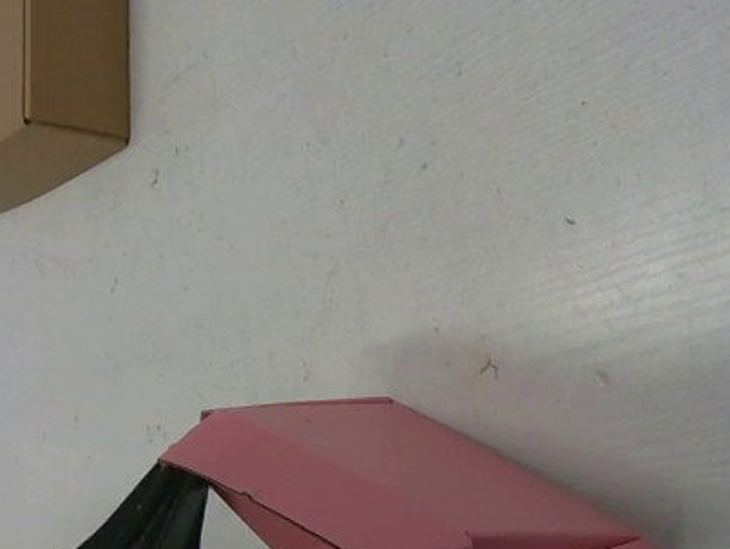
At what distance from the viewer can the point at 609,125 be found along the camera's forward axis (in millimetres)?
222

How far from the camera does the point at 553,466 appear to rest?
23.5cm

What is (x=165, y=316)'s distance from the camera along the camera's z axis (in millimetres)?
419

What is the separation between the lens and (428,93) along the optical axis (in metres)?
0.278

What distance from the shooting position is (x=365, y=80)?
303mm

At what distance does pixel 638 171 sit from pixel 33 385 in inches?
19.08

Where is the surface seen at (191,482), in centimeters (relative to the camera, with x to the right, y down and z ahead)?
(-5.2, 6.3, 22.0)

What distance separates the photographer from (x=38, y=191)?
535 millimetres

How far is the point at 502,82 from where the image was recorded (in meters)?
0.252

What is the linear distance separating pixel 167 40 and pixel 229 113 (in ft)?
0.270

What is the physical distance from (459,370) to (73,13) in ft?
1.079

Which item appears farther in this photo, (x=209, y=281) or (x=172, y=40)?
(x=172, y=40)

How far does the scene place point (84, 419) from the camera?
492mm

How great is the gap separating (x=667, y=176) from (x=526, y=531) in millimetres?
113

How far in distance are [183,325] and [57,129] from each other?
0.442ft

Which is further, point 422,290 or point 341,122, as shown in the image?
point 341,122

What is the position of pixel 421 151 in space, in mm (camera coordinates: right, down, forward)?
(22, -48, 280)

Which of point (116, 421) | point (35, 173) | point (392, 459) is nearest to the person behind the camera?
point (392, 459)

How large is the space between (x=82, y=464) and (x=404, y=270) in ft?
1.047

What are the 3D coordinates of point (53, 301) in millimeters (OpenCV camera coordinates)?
(-221, 19, 526)

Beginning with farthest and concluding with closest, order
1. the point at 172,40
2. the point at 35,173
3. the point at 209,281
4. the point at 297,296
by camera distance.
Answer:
the point at 35,173 → the point at 172,40 → the point at 209,281 → the point at 297,296

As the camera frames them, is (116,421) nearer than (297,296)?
No

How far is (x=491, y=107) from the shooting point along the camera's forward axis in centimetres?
25.6
